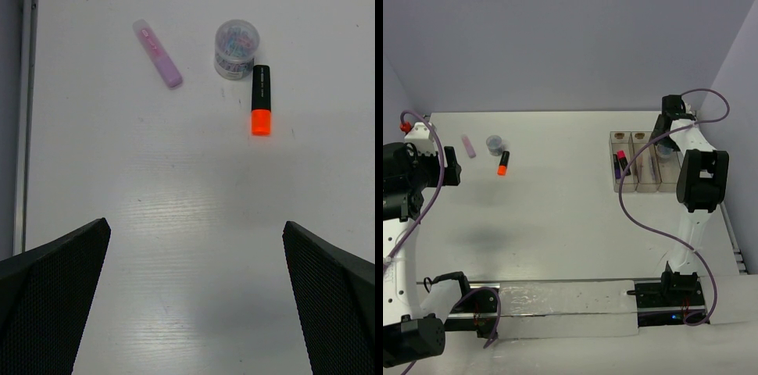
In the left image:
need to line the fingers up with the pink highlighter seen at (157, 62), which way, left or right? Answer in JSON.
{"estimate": "left"}
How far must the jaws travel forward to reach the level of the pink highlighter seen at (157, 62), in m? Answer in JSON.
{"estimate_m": 0.334}
